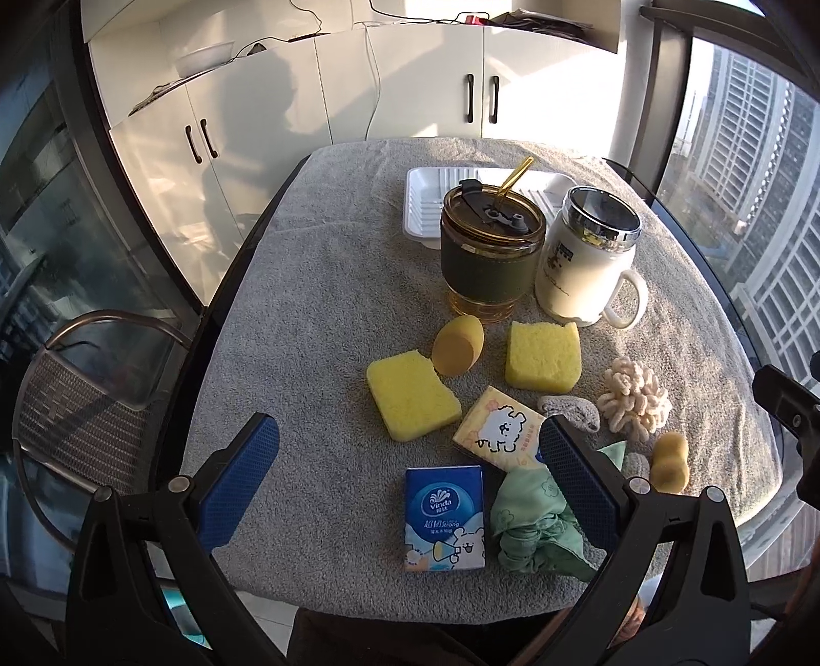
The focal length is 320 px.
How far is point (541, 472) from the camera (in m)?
0.18
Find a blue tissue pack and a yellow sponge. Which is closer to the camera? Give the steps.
Blue tissue pack: at (442, 498), depth ≈ 18.3 cm
Yellow sponge: at (414, 403), depth ≈ 22.9 cm
Depths: 18.3 < 22.9
Answer: blue tissue pack
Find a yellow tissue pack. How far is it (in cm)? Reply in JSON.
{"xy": [499, 429], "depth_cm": 21.0}
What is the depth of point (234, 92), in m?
0.55
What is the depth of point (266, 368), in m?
0.28
